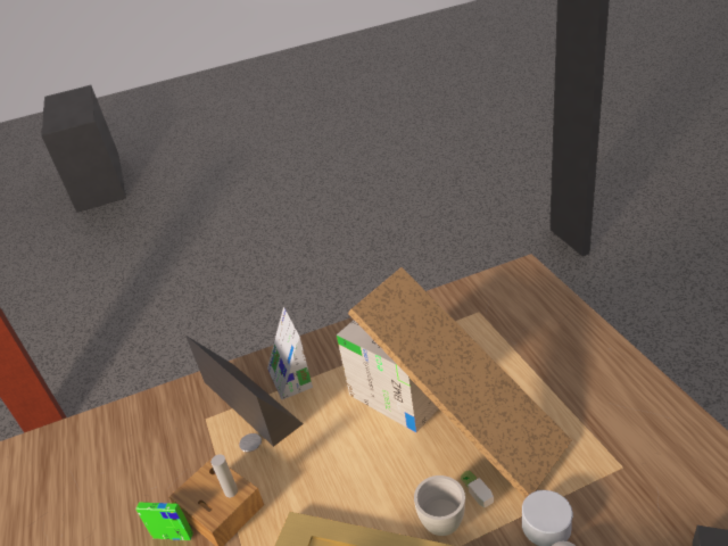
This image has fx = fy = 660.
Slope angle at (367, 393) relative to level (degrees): 90 degrees
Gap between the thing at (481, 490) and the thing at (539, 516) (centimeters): 3 centimetres
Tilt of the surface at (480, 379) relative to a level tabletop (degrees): 35 degrees
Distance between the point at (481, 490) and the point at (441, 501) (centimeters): 4 centimetres
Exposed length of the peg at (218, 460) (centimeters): 5 centimetres
